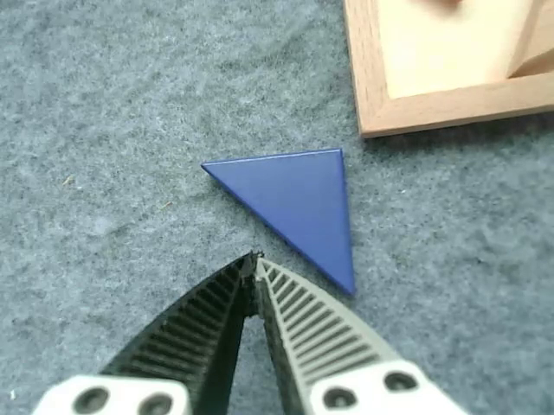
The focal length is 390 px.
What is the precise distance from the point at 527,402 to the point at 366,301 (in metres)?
0.054

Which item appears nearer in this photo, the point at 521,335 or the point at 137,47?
the point at 521,335

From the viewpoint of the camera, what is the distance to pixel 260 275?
0.385 feet

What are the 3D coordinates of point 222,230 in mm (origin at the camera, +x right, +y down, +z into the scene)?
(-19, 8, 136)

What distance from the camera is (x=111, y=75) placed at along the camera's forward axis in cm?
14.7

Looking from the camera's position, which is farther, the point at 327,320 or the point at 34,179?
the point at 34,179

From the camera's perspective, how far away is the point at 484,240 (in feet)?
0.398

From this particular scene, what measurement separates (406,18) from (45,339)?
0.556 feet

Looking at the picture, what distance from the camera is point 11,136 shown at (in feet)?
0.501

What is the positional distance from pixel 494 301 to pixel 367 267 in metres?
0.038

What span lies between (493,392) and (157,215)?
122 mm

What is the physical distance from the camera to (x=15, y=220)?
0.150 m

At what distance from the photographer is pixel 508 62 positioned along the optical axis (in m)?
0.121

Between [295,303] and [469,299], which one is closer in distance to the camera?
[295,303]

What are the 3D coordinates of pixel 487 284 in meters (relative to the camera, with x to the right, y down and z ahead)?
(0.064, 0.023, 0.120)

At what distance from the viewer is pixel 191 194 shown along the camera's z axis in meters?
0.138

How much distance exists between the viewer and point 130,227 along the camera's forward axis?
0.141m

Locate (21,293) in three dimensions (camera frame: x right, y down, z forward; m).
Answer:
(-0.097, 0.032, 0.148)

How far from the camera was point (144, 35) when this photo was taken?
0.145 m

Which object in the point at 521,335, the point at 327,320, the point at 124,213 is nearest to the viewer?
the point at 327,320

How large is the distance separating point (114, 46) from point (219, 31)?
0.134ft

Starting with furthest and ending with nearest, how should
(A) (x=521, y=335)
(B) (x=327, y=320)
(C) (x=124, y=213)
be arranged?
(C) (x=124, y=213) → (A) (x=521, y=335) → (B) (x=327, y=320)

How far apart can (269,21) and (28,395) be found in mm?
163
